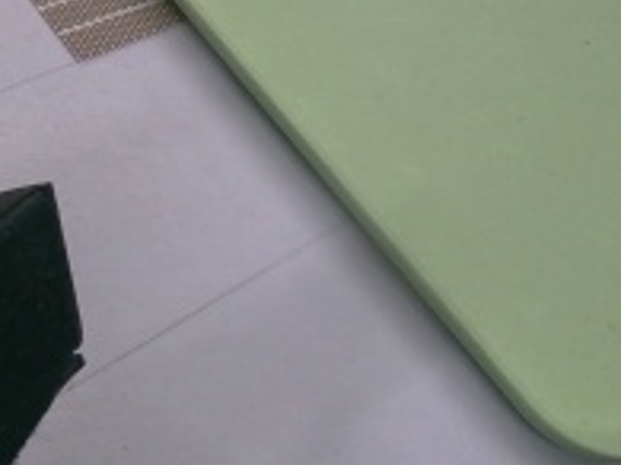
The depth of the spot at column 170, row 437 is 17.3 centimetres.
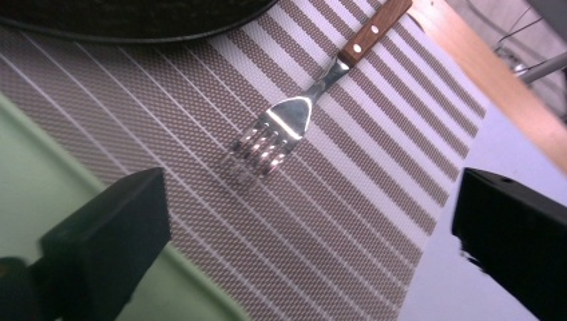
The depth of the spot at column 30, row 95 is 11.8 centimetres.
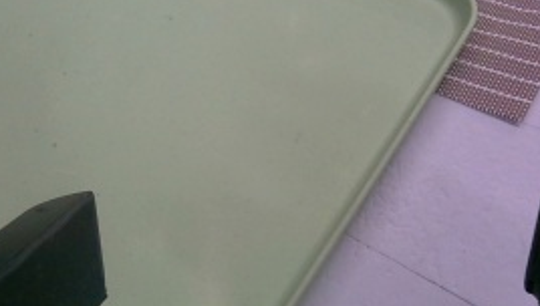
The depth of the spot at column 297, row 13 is 26.5 centimetres.
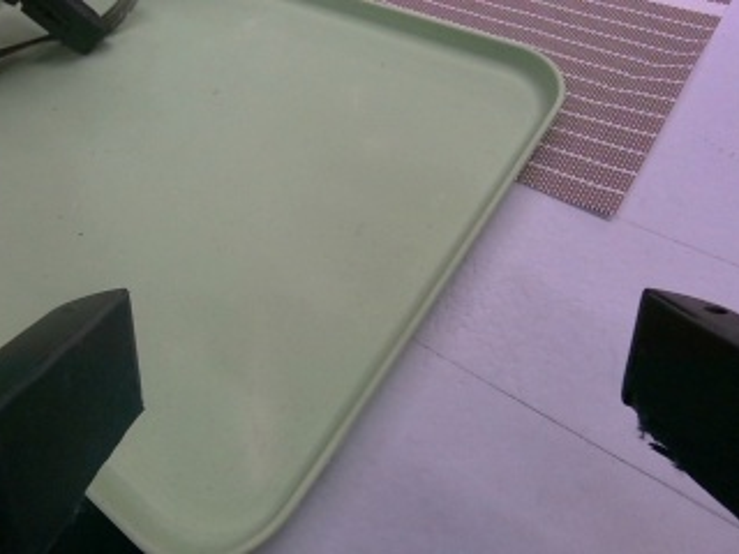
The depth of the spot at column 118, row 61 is 29.2 centimetres.
